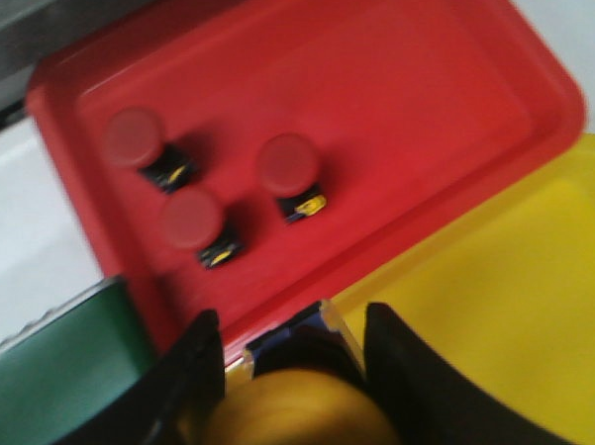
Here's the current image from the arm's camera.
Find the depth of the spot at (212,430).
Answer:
Around 0.085 metres
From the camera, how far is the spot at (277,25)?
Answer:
Around 0.382 metres
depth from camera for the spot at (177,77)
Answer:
Around 0.377 metres
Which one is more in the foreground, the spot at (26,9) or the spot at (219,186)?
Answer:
The spot at (26,9)
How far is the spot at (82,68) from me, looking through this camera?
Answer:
Around 0.357 metres
